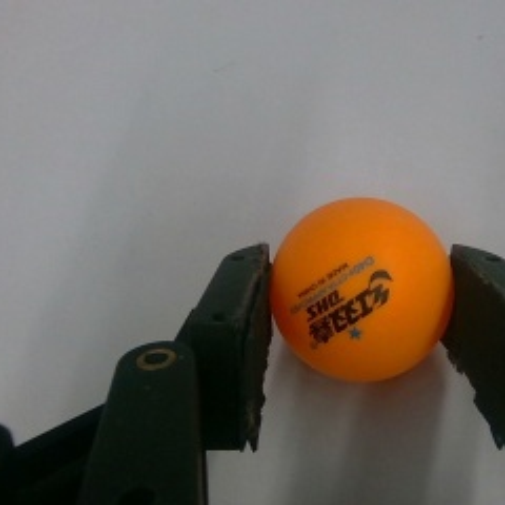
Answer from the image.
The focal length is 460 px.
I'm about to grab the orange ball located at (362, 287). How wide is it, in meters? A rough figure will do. About 0.03 meters, judging by the image.
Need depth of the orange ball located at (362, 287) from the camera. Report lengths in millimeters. The orange ball located at (362, 287) sits about 76 millimeters away.
